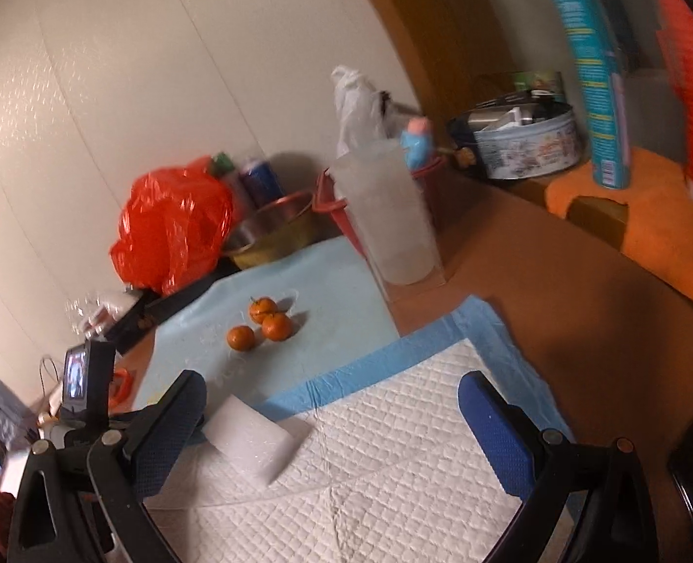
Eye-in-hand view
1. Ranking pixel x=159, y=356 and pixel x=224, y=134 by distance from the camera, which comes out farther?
pixel x=224, y=134
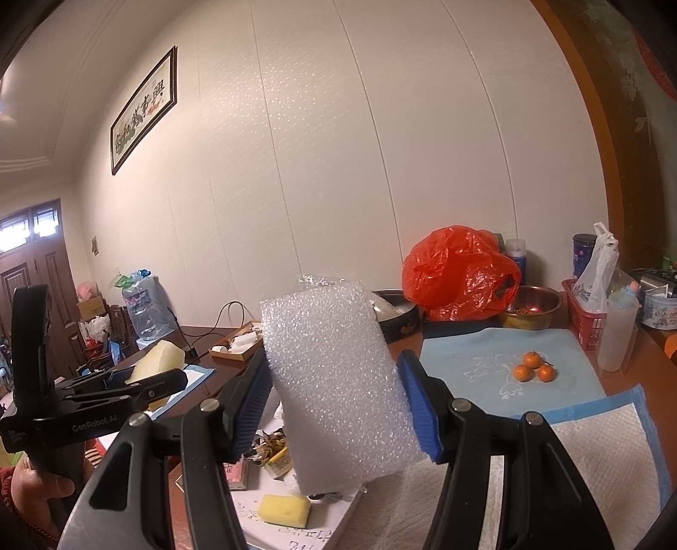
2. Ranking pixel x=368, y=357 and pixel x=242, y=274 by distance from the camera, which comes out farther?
pixel x=242, y=274
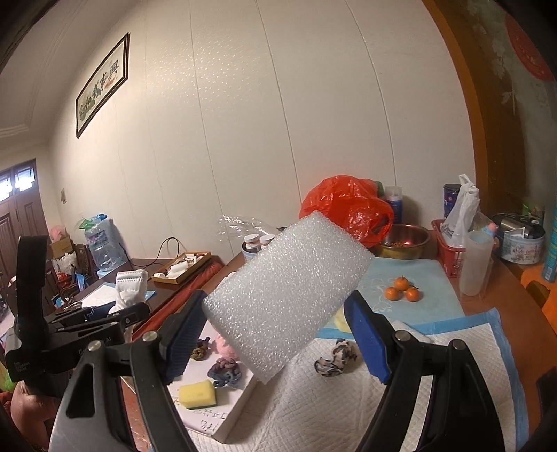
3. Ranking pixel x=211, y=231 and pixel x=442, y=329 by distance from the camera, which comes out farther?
pixel x=211, y=231
